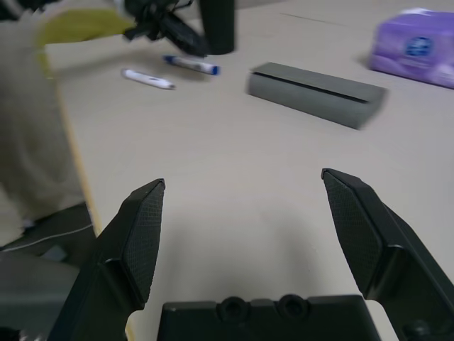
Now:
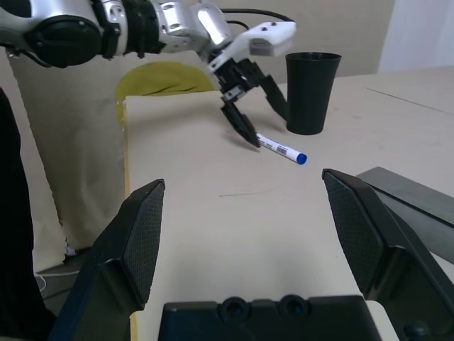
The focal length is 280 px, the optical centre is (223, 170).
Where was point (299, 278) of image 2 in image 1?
[211, 143]
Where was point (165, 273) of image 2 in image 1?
[109, 157]
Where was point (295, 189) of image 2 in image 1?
[211, 93]
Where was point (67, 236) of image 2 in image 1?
[19, 209]
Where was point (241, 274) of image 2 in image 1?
[168, 148]
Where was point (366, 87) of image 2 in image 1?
[279, 13]
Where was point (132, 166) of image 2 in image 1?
[67, 99]
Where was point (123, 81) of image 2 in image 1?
[41, 34]
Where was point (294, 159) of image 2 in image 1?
[210, 73]
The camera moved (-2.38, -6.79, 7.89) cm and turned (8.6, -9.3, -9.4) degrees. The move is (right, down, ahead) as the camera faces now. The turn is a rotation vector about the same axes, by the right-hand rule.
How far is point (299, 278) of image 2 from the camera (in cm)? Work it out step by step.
In image 1: (211, 143)
Lens distortion: small
With the camera's turn undone = (211, 143) rotated by (-8.6, 9.3, 9.4) degrees = (258, 187)
Disparity in y = 187 - 278 = -91 px
Pixels from centre = 187 - 170 = 17 px
Depth = (focal length × move down - pixels from centre × move ahead) / disparity = (280 × (-6.79) - 17 × 7.89) / (-91) = (-1901.2 - 134.13) / (-91) = -2035.33 / (-91) = 22.4 cm
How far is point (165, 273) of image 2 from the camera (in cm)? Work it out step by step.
In image 1: (109, 157)
Lens distortion: small
With the camera's turn undone = (109, 157) rotated by (-8.6, 9.3, 9.4) degrees = (159, 185)
Disparity in y = 185 - 273 = -88 px
Pixels from centre = 185 - 170 = 15 px
Depth = (focal length × move down - pixels from centre × move ahead) / disparity = (280 × (-6.79) - 15 × 7.89) / (-88) = (-1901.2 - 118.35) / (-88) = -2019.55 / (-88) = 22.9 cm
